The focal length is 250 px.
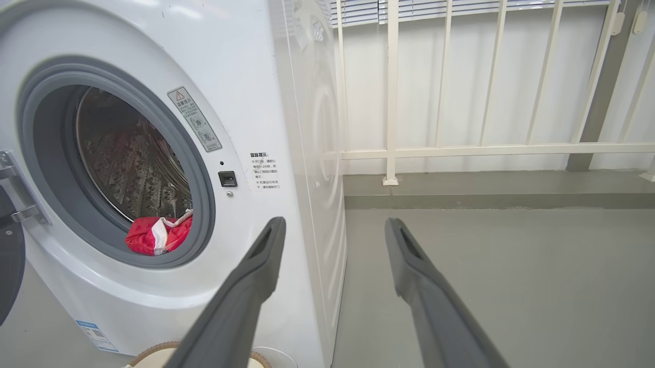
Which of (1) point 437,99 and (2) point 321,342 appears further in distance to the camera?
(1) point 437,99

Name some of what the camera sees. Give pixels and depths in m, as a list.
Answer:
- low grey step [486, 186]: 1.158 m
- white railing [391, 128]: 1.164 m

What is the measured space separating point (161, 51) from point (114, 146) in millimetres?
504

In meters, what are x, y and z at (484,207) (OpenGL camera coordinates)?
(0.713, -0.016, -1.111)

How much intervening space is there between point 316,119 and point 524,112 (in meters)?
1.17

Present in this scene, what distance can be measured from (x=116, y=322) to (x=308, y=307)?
0.46m

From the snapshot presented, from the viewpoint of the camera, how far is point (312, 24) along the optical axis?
1.240 feet

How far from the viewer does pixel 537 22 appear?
94.8 cm

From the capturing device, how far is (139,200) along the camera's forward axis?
67.2 cm

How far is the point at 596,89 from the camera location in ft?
3.05

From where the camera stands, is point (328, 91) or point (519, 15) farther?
point (519, 15)

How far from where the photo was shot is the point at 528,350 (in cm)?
54.5

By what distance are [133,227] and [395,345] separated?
0.63 meters

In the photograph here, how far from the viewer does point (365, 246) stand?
0.95 meters

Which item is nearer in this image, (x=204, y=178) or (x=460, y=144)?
(x=204, y=178)

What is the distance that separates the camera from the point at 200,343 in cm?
5.8

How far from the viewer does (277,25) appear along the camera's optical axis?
0.25m

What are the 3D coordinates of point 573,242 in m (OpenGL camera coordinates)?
(0.871, -0.134, -0.843)
